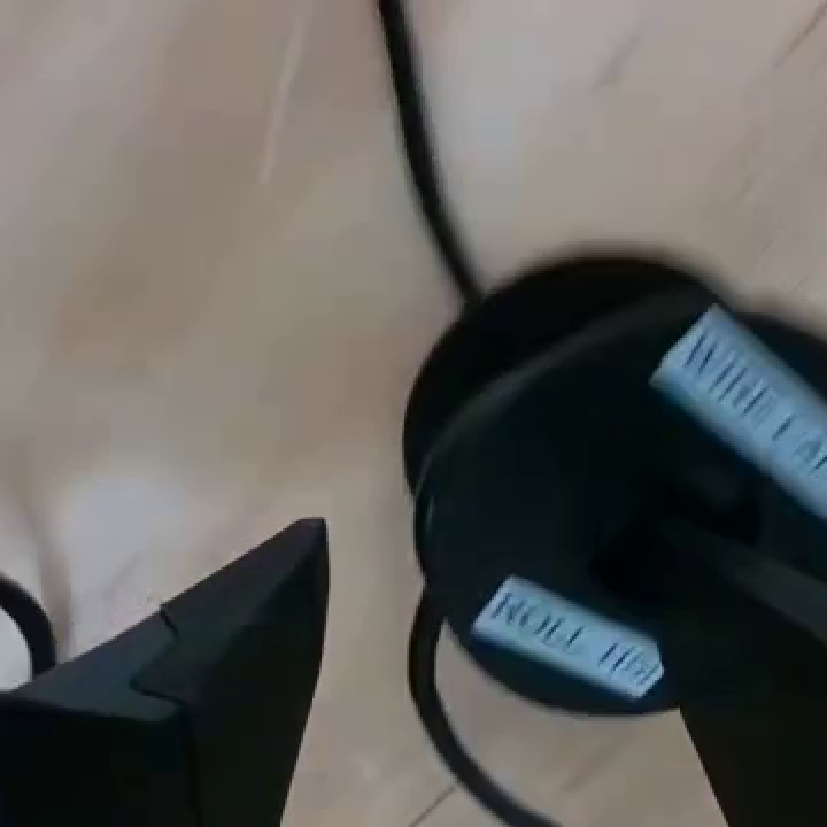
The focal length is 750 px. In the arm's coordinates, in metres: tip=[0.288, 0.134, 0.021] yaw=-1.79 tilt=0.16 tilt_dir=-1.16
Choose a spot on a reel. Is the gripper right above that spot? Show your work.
Reel: at (642, 540)
Where the gripper would land: (477, 549)
Gap right in the picture ≈ 0.023 m
Gap up in the picture ≈ 0.003 m
Picture right, in the arm's axes = (cos(yaw), sin(yaw)) = (cos(-1.79), sin(-1.79)) = (-0.217, -0.976)
Picture up, in the arm's axes = (-sin(yaw), cos(yaw)) = (0.976, -0.217)
Move = gap right × picture right + gap up × picture up = 0.023 × (-0.217, -0.976) + 0.003 × (0.976, -0.217) = (-0.002, -0.023) m
Target = tip + move = (0.288, 0.134) + (-0.002, -0.023) = (0.286, 0.111) m
Distance to move = √((-0.002)² + (-0.023)²) = 0.023 m
Lined up (within 0.02 m)? 0.023 ≥ 0.02, so no
